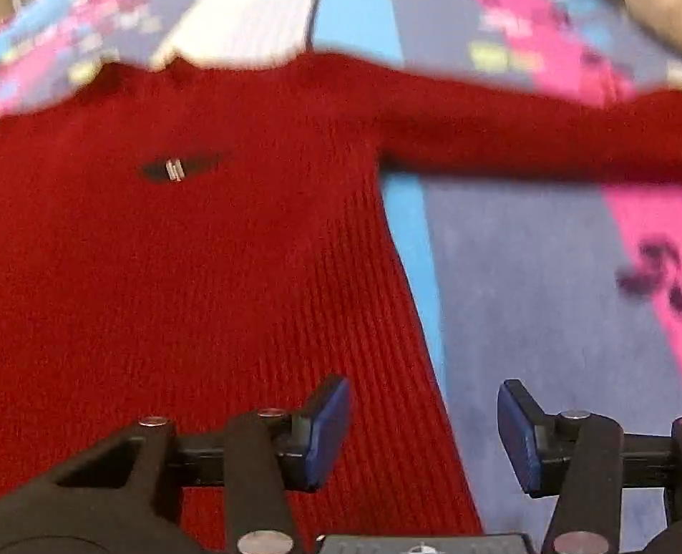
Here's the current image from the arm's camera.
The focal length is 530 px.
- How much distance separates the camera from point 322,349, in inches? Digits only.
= 10.4
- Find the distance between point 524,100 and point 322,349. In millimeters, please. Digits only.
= 263
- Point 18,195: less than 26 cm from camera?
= no
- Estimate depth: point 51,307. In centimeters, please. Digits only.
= 31.1
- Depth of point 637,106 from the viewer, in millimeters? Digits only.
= 362
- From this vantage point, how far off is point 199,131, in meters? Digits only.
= 0.421
